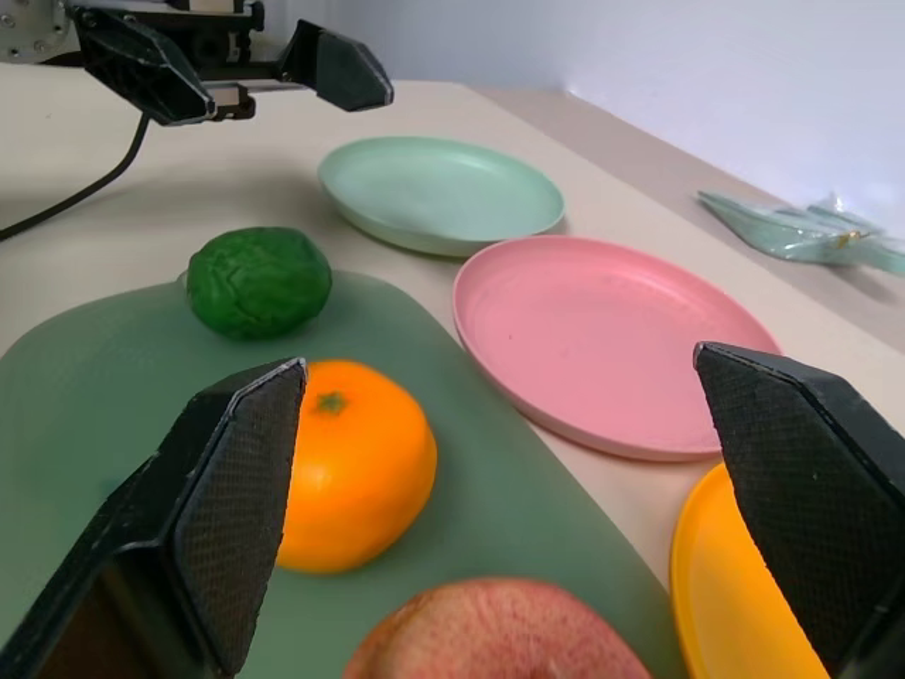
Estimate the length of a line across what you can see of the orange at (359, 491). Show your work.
Real span ≈ 7.0 cm
Opposite edges: (348, 568), (378, 373)
Apparent span = √((378 - 348)² + (568 - 373)²) = 197 px
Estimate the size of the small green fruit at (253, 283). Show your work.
Real span ≈ 6.9 cm
Opposite edges: (187, 283), (331, 283)
Apparent span = 331 - 187 = 144 px
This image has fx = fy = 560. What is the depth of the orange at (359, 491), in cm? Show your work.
Distance = focal length × real span / apparent span = 560 × 7.0 / 197 = 19.9 cm
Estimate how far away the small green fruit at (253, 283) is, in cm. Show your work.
Distance = focal length × real span / apparent span = 560 × 6.9 / 144 = 26.8 cm
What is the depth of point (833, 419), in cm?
6.8
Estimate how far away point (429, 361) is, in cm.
30.4
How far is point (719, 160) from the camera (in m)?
0.712
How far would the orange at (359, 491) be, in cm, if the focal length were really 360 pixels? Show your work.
Distance = focal length × real span / apparent span = 360 × 7.0 / 197 = 12.8 cm
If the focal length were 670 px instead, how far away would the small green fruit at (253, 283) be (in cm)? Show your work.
Distance = focal length × real span / apparent span = 670 × 6.9 / 144 = 32.1 cm
